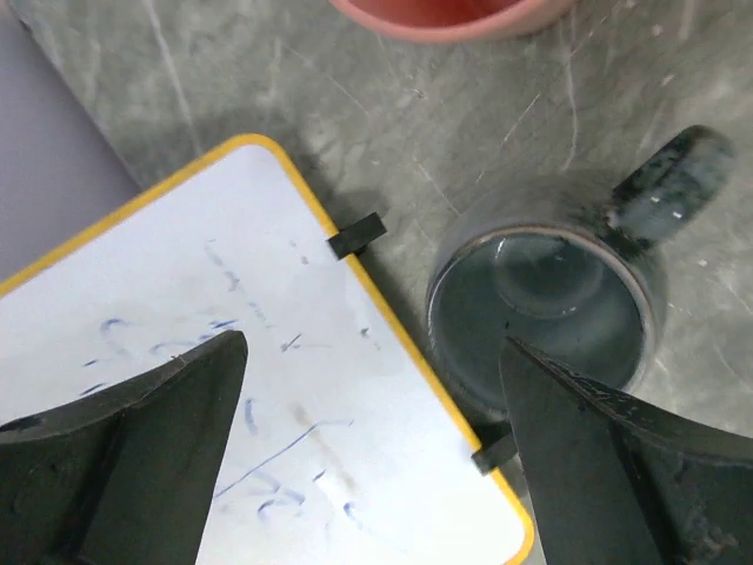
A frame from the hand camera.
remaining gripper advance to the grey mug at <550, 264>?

8.0 centimeters.

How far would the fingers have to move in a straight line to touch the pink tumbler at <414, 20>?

9.2 centimeters.

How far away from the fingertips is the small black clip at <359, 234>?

11.0 centimeters.

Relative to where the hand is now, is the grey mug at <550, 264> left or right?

Right.

